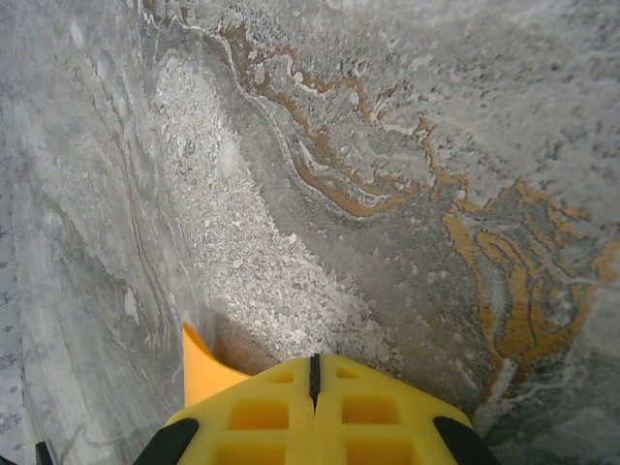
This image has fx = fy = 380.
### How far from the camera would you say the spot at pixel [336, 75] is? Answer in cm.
9

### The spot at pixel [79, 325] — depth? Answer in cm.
30

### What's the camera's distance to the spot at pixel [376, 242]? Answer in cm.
8

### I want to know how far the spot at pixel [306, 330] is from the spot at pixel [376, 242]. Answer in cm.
3

